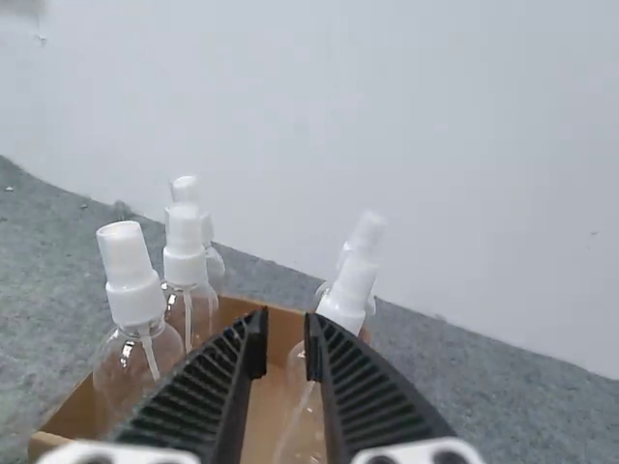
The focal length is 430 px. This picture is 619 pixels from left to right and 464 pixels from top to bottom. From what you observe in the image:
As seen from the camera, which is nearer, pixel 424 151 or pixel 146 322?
pixel 146 322

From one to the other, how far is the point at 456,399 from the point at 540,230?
170mm

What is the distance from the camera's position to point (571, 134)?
14.32 inches

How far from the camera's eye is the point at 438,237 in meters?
0.427

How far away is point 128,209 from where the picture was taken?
0.538 metres

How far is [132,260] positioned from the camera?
187mm

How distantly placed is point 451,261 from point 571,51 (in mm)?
204

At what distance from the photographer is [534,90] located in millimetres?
365

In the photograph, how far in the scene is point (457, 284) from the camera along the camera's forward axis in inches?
17.19

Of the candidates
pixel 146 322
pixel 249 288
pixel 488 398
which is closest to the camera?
pixel 146 322

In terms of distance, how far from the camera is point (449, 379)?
36.0cm

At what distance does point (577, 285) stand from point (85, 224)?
1.664 ft

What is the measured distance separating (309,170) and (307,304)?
13.8 centimetres

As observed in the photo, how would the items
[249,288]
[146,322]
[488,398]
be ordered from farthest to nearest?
[249,288] → [488,398] → [146,322]

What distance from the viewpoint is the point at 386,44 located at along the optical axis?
1.286 feet

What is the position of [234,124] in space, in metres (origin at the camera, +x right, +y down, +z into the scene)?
(-0.089, -0.116, 0.463)

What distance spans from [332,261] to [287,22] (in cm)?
24.2

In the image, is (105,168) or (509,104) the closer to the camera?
(509,104)

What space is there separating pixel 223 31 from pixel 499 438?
1.415 feet

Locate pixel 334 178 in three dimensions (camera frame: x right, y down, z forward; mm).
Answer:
(16, -56, 447)

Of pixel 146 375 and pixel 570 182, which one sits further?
pixel 570 182

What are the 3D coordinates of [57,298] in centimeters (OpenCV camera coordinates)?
(-21.9, 5.5, 36.8)

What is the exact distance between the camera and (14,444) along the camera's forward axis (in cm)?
24.3
